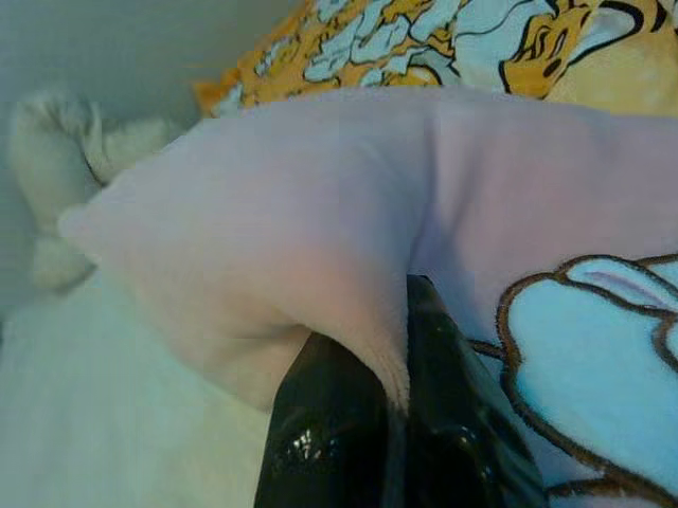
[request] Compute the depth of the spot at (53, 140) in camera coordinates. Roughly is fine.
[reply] 91 centimetres.
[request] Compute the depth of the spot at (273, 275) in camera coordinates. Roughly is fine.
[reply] 7 centimetres.
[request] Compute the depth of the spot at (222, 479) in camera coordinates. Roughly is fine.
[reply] 36 centimetres.
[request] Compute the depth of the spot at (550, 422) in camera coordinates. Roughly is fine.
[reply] 8 centimetres.
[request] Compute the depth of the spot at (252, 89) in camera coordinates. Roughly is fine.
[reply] 95 centimetres.
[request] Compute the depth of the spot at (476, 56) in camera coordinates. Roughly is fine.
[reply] 47 centimetres.
